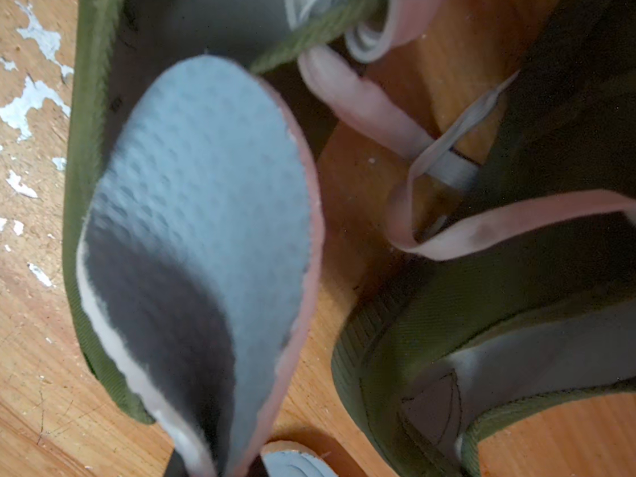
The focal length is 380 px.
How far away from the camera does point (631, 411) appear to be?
11.96 inches

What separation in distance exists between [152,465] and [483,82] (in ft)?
0.834

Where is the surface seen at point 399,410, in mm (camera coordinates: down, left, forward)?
(70, -33, 181)

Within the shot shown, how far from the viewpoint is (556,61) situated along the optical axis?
0.553 feet

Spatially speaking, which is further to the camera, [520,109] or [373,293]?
[373,293]

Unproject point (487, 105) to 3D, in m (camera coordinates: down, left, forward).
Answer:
(-0.054, -0.070, 0.195)

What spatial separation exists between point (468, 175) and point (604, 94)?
0.196 feet

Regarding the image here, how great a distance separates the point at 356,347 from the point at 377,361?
0.049 feet

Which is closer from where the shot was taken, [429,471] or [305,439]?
[429,471]

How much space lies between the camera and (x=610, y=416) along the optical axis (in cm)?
30.1

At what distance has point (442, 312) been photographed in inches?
6.51

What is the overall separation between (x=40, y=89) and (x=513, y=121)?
193 millimetres

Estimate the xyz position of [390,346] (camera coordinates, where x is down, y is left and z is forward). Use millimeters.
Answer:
(42, -28, 174)

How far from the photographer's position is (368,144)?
0.606ft

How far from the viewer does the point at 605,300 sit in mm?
139

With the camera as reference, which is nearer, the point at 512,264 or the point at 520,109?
the point at 512,264

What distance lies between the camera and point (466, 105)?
0.632ft

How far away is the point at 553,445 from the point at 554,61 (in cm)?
23.5

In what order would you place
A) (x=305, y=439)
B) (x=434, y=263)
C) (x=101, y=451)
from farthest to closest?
(x=305, y=439), (x=101, y=451), (x=434, y=263)

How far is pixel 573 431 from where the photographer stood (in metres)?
0.298

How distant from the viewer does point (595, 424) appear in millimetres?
300

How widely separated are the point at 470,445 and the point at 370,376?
0.050 meters

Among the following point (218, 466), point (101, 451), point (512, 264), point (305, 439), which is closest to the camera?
point (218, 466)
